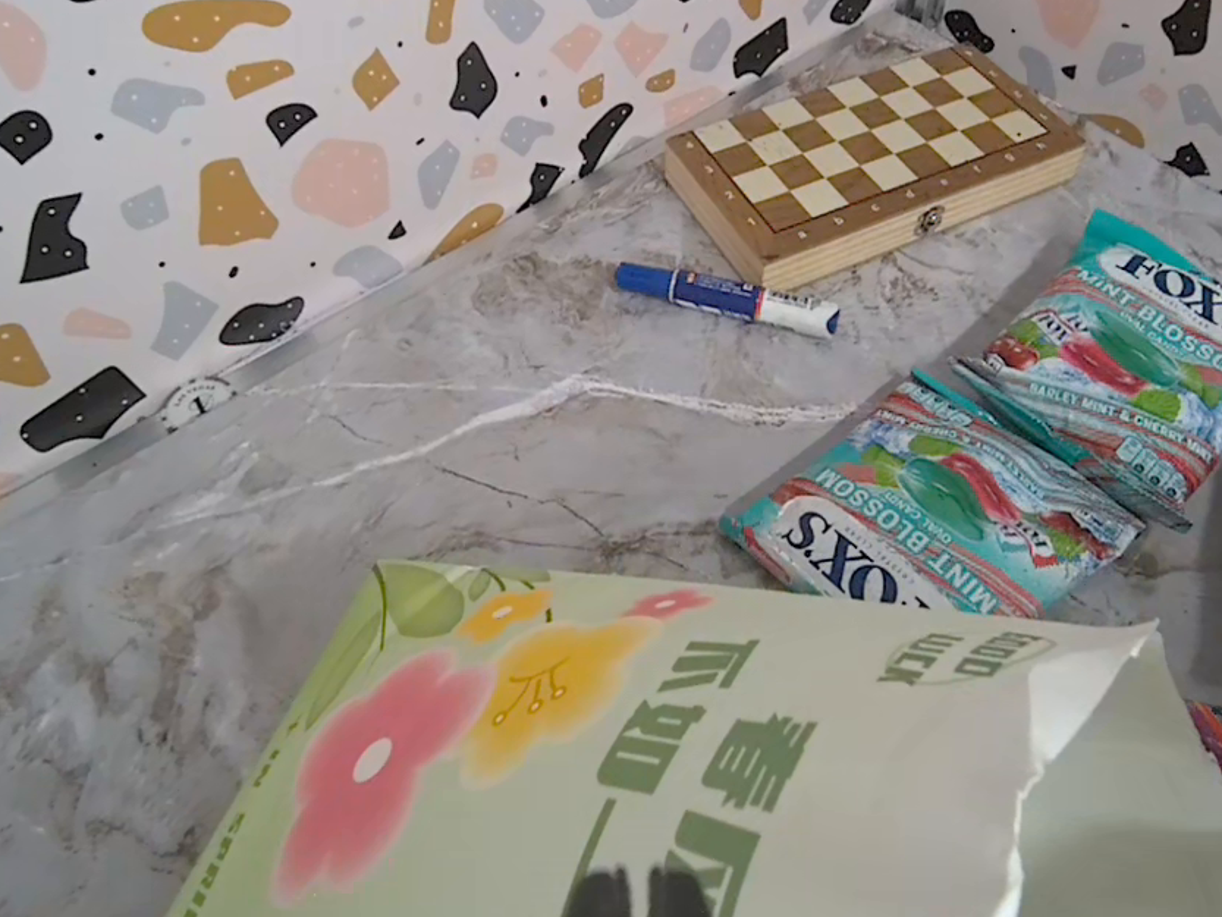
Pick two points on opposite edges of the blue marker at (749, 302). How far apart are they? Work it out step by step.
True span ~ 12.9 cm
Endpoints: (615, 271), (836, 323)
Span in pixels = sqrt((836 - 615)**2 + (323 - 271)**2) = 227 px
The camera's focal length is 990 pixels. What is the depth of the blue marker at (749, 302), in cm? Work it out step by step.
Distance from the camera = focal length * true span / span in pixels = 990 * 12.9 / 227 = 56.3 cm
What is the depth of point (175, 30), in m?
0.444
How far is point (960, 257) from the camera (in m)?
0.601
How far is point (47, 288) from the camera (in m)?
0.469
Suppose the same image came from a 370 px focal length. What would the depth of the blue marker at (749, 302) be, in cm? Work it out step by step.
Distance from the camera = focal length * true span / span in pixels = 370 * 12.9 / 227 = 21.0 cm
